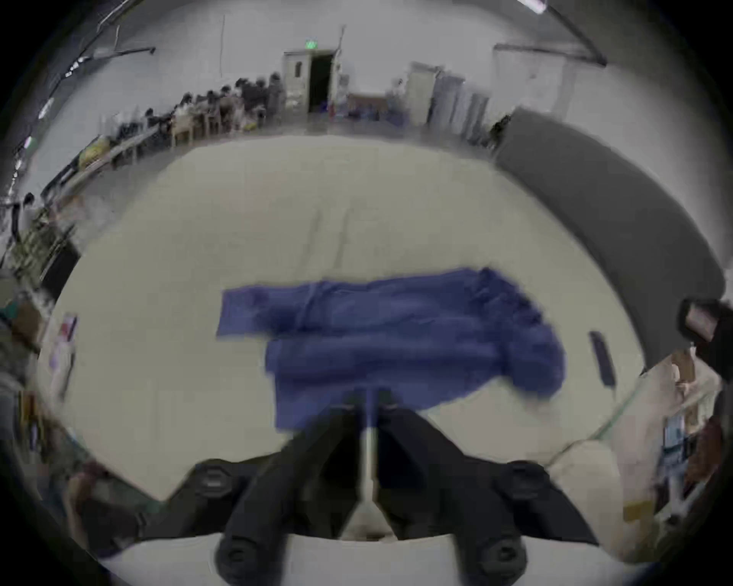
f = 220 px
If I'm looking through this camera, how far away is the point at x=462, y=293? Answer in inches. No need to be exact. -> 13in
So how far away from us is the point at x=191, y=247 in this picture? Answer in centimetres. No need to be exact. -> 34cm
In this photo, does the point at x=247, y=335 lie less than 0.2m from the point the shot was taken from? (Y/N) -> N
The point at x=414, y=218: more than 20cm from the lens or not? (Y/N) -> Y
